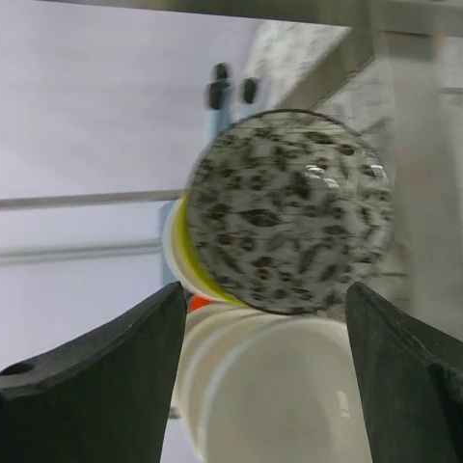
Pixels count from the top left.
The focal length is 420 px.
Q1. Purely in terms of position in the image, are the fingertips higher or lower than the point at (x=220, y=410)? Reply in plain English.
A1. The fingertips are higher in the image.

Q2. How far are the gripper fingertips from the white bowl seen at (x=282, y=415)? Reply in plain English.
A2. Looks like 112 mm.

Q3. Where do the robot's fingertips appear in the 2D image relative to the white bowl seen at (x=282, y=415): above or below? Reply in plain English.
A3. In the 2D image, the robot's fingertips are above the white bowl seen at (x=282, y=415).

